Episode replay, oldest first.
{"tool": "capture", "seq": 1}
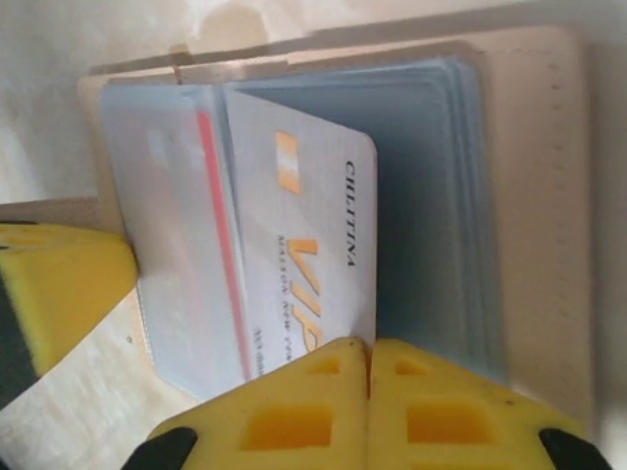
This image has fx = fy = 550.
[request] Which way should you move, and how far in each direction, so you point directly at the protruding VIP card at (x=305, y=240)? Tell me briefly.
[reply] Correction is 0.013 m to the left and 0.011 m up.
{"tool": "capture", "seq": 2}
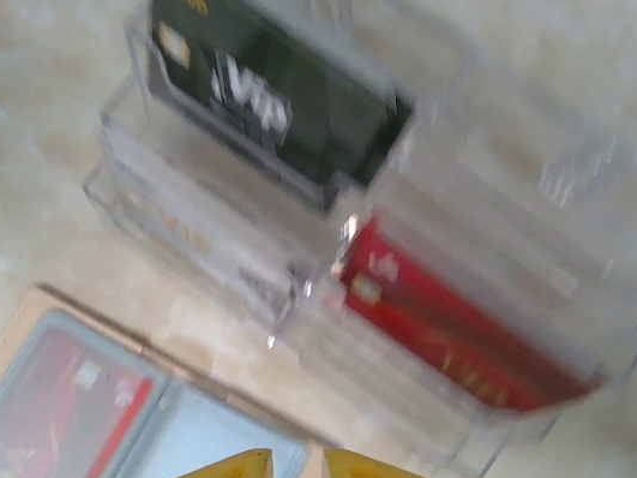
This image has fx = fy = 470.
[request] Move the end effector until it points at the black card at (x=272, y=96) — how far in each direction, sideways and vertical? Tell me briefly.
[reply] Shift it 0.008 m to the left and 0.064 m up.
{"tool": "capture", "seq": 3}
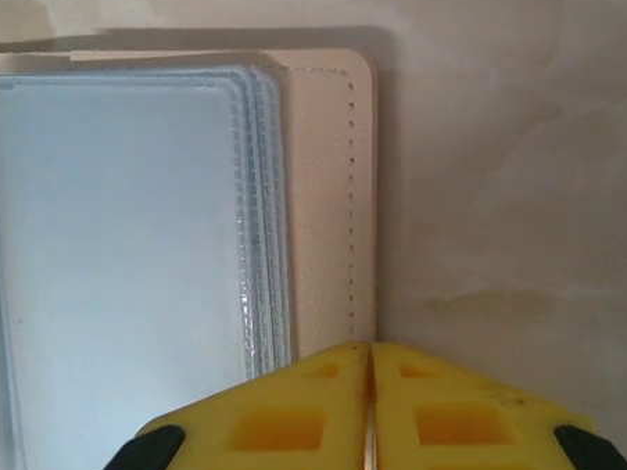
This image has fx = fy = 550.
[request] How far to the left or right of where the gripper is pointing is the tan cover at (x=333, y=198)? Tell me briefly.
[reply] Just about 0.006 m to the left.
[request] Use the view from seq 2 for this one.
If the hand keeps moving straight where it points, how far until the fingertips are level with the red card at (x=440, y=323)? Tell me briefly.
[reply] 0.071 m.
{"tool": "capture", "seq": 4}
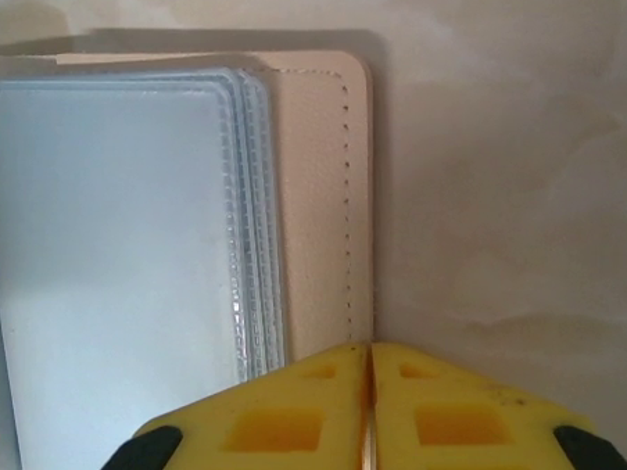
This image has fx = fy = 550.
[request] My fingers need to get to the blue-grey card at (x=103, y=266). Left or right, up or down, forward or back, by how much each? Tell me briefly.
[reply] The fingertips need to go 0.049 m to the left, 0.012 m up and 0.013 m forward.
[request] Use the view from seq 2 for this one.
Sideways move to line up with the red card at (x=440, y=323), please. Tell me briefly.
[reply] Approximately 0.049 m to the right.
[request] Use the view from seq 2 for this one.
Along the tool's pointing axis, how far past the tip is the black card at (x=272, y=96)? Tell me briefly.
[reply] Estimated 0.093 m.
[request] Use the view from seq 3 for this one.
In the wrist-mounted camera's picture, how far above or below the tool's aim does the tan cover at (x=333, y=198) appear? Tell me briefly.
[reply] Jog 0.027 m up.
